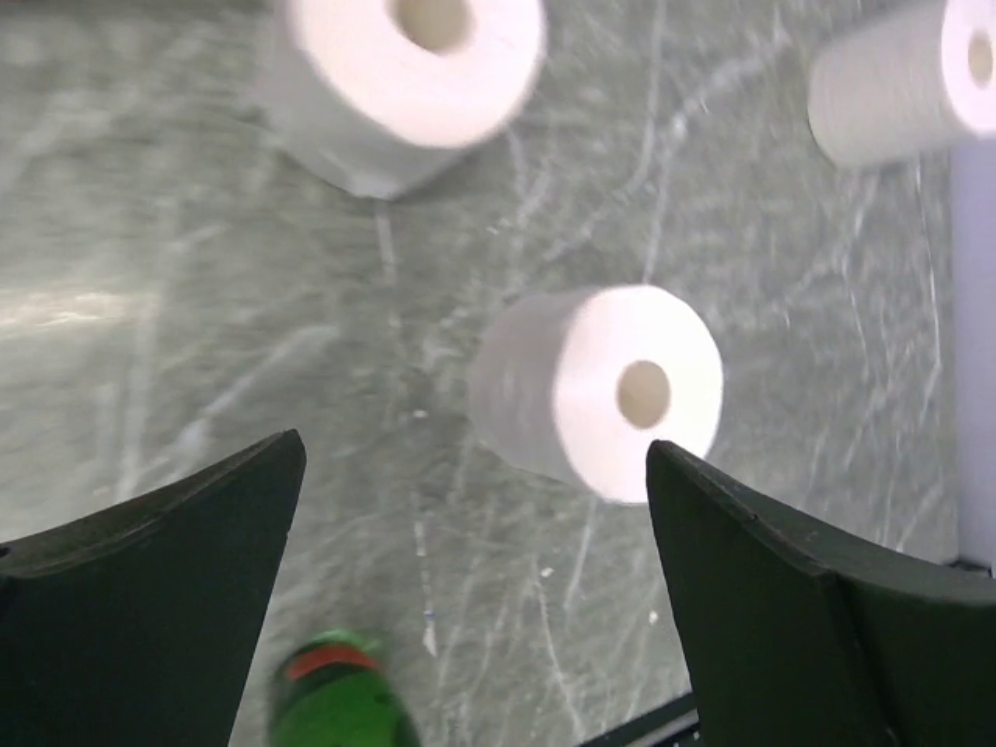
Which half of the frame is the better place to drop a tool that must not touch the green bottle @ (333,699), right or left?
Right
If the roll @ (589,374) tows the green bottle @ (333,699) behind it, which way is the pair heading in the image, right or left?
Right
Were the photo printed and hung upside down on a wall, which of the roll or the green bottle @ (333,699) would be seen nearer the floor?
The roll
